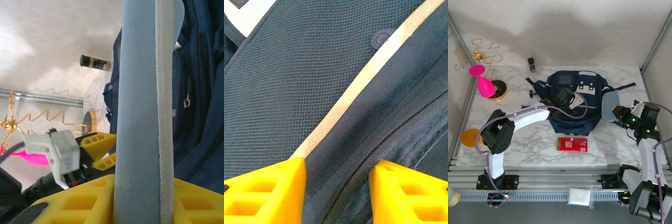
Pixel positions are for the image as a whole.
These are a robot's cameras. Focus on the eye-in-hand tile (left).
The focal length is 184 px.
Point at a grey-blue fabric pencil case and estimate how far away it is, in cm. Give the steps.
Location: (138, 93)
Opposite edges: (118, 110), (172, 113)
Span in the image = sqrt((172 - 118)^2 + (113 - 110)^2) = 54 px
True span ≈ 2.1 cm
Distance = focal length * true span / span in the image = 184 * 2.1 / 54 = 7.2 cm
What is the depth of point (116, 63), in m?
0.497
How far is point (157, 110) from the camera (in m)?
0.069
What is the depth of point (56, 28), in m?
0.564
